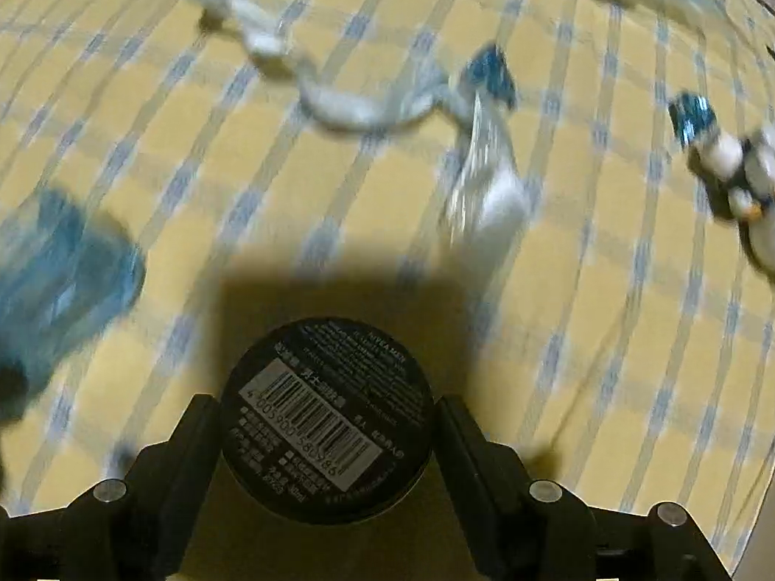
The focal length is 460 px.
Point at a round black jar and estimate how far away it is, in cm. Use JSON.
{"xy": [326, 422], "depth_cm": 10.0}
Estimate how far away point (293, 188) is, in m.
0.147
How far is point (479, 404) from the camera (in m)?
0.129
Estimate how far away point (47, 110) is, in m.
0.164
